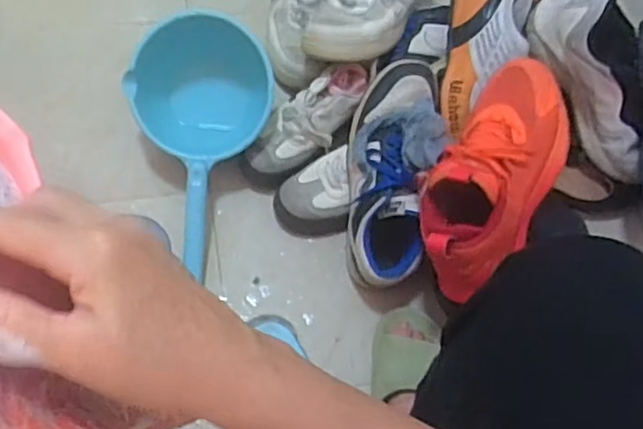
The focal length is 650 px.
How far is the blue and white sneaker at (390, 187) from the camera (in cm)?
80.2
